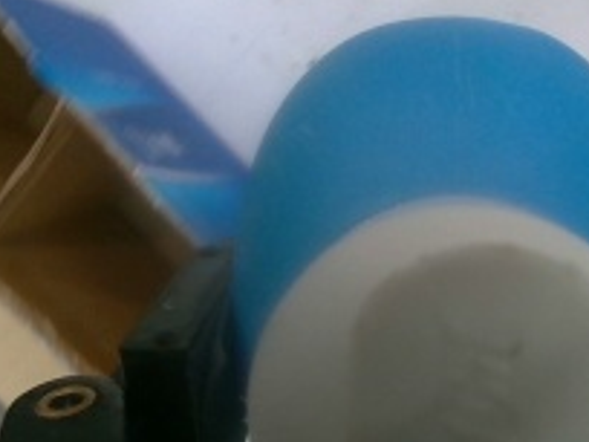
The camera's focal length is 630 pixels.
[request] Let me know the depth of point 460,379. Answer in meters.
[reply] Around 0.062 m
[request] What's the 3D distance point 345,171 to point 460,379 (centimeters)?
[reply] Around 2.8 cm
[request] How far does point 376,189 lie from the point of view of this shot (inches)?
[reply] Around 2.8 in
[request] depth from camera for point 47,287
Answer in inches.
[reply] Around 13.9 in
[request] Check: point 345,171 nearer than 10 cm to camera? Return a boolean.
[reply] True
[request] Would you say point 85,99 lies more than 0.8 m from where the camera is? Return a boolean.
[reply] False
